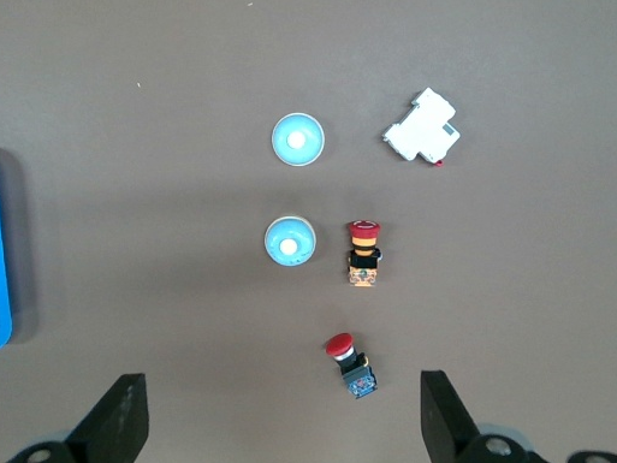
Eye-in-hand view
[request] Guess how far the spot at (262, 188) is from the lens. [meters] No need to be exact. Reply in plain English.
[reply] Seen from the camera, the spot at (262, 188) lies at a depth of 0.59 meters.
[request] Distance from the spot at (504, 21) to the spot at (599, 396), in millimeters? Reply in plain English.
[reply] The distance separating the spot at (599, 396) and the spot at (504, 21) is roughly 503 millimeters.
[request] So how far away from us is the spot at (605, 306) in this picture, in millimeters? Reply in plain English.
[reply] Relative to the camera, the spot at (605, 306) sits at a depth of 597 millimeters.
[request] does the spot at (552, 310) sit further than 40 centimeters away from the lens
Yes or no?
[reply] yes
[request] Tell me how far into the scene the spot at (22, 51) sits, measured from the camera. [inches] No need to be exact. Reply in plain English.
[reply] The depth of the spot at (22, 51) is 22 inches.
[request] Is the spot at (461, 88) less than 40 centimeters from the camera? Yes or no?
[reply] no
